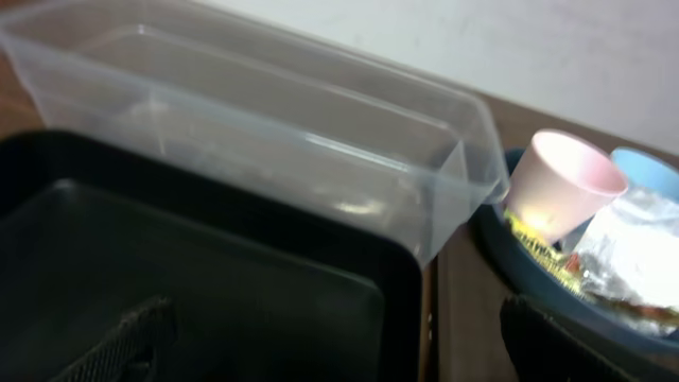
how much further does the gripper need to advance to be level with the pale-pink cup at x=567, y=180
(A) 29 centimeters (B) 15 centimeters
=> B
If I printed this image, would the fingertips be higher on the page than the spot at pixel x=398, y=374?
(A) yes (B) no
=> A
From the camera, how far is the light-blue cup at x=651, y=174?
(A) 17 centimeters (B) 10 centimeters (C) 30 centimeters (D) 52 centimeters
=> C
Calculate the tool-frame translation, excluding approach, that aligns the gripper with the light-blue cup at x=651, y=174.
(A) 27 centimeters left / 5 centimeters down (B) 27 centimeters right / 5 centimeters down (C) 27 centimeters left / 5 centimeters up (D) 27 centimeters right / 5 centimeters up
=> B
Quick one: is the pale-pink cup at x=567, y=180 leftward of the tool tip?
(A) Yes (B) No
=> B
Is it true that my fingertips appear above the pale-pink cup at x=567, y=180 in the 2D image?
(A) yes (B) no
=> B
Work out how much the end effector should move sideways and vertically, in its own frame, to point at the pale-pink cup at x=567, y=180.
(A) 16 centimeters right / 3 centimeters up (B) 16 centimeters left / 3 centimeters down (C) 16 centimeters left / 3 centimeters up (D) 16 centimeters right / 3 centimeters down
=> D
